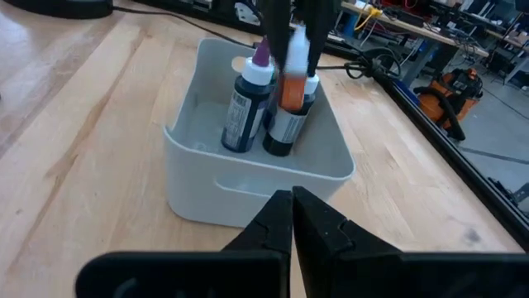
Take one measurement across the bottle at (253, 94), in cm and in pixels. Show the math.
Real size ≈ 3.3 cm
Edges: (233, 90), (267, 98)
Apparent size = √((267 − 233)² + (98 − 90)²) = 35 px
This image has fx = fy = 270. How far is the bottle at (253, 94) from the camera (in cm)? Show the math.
Distance = focal length × real size ÷ apparent size = 270 × 3.3 ÷ 35 = 25.5 cm
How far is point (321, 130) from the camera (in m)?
0.27
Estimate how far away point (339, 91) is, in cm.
50.5
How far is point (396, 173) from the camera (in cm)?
35.9
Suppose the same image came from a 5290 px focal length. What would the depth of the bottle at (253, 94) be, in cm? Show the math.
Distance = focal length × real size ÷ apparent size = 5290 × 3.3 ÷ 35 = 498.8 cm
